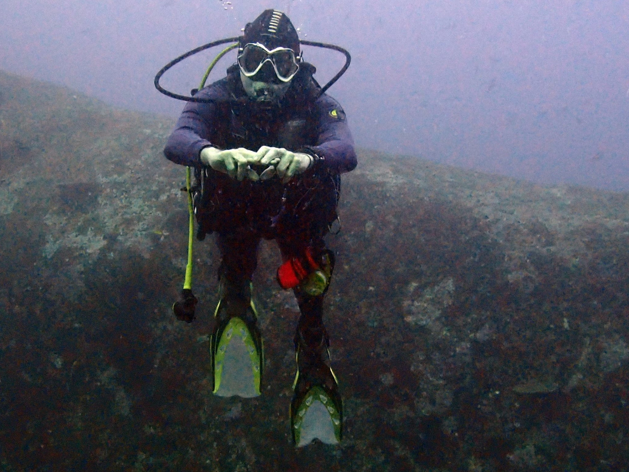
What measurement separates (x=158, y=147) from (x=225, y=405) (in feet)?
14.1

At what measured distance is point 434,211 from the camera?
4934mm

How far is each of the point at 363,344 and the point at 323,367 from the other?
2.36 feet

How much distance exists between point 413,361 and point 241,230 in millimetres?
2090

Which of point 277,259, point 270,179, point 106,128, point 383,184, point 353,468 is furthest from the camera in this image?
point 106,128

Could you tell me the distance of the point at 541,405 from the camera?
334 centimetres

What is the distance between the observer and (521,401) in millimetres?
3366

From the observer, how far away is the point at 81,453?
3353mm

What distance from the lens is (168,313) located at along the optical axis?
389 cm

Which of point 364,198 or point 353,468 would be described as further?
point 364,198

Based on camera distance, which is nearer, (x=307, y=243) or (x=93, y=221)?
(x=307, y=243)

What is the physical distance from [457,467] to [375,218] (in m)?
2.76

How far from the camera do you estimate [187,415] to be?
3.44m

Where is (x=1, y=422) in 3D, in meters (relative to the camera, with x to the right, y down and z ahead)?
(-2.96, 1.75, 3.45)

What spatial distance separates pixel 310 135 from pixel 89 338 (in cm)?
301

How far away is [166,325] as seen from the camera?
3.82 metres

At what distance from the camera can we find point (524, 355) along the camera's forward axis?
356 centimetres

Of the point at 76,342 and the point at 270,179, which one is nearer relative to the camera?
the point at 270,179

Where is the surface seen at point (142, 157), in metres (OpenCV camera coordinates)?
(-2.68, -1.22, 5.74)

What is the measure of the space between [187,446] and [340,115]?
321 centimetres

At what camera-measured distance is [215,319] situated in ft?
10.7

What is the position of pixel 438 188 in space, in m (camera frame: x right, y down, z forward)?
(1.82, -0.70, 5.51)

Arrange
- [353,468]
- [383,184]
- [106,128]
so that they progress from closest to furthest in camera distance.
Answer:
[353,468] < [383,184] < [106,128]
